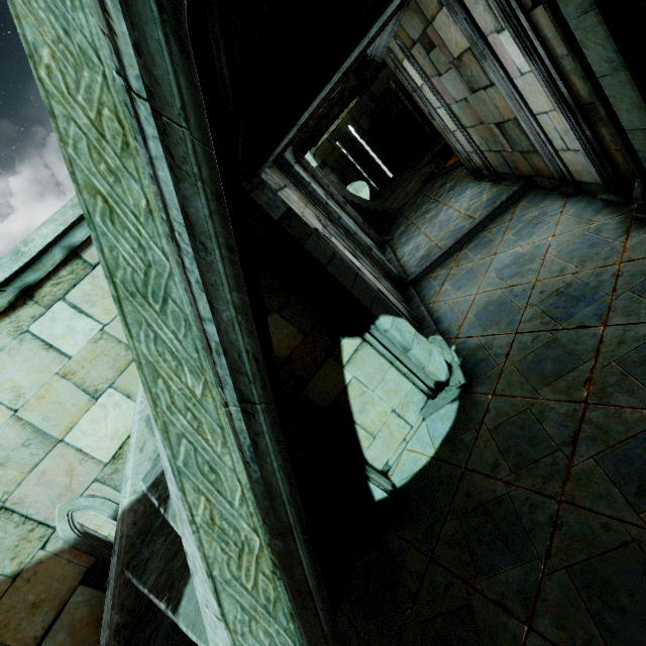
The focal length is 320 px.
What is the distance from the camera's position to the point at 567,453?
288 cm

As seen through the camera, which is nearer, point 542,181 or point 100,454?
point 100,454

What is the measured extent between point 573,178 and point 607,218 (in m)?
1.01

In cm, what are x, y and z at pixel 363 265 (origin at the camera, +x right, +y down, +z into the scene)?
(73, -101, 573)

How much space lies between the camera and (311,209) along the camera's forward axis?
5.70 m

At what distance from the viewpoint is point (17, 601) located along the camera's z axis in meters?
2.28

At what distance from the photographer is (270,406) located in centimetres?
112

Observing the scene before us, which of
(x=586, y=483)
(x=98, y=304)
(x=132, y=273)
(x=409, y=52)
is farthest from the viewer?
(x=409, y=52)

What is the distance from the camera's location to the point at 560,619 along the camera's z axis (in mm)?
2254

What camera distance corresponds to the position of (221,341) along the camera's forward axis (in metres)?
0.99

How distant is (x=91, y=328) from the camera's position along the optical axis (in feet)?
9.71

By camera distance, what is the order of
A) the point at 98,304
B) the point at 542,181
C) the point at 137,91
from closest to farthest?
the point at 137,91 → the point at 98,304 → the point at 542,181

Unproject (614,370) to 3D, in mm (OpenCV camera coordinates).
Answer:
(2743, 452, 3043)

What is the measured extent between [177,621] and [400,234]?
410 inches

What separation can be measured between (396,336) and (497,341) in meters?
1.51

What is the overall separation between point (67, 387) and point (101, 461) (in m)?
0.71

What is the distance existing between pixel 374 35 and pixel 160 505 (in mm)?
6966

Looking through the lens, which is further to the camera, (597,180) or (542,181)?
(542,181)

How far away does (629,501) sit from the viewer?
239 centimetres

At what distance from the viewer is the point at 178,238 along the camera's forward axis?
890mm

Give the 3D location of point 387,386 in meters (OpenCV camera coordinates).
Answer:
(0.83, 0.82, 4.20)

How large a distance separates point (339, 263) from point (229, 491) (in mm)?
3167

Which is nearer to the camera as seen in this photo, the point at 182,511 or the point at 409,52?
the point at 182,511
